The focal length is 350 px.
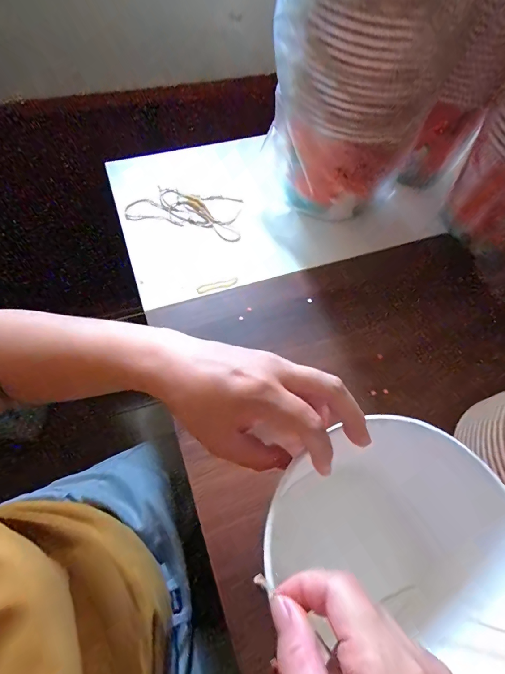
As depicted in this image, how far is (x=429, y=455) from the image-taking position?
0.236 metres

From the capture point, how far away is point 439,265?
0.436 m

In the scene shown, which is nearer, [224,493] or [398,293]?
[224,493]

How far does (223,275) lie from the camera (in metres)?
0.456

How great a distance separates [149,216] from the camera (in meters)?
0.495

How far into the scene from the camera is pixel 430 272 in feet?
1.444

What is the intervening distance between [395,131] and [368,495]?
41.3 centimetres

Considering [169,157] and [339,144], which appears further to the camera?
[169,157]

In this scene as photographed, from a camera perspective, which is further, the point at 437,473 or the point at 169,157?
the point at 169,157

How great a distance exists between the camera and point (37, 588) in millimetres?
222

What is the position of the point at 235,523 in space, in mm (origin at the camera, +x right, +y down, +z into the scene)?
(-15, 171, 326)

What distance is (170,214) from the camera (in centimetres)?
49.6

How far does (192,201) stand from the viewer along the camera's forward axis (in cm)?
51.0

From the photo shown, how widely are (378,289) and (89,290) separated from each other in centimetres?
39.6

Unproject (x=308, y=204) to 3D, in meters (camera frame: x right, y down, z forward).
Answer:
(0.078, -0.185, 0.494)

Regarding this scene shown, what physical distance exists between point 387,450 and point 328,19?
0.392 metres

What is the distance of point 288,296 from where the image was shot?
44.3 centimetres

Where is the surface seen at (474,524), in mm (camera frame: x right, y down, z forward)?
(139, 118, 222)

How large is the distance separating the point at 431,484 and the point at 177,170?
1.987 feet

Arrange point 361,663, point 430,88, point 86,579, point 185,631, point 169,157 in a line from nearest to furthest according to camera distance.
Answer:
point 361,663 → point 86,579 → point 430,88 → point 185,631 → point 169,157

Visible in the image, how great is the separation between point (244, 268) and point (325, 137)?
184 mm

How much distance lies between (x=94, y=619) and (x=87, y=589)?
0.025m

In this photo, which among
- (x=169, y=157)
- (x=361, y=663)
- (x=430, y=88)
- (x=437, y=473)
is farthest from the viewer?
(x=169, y=157)
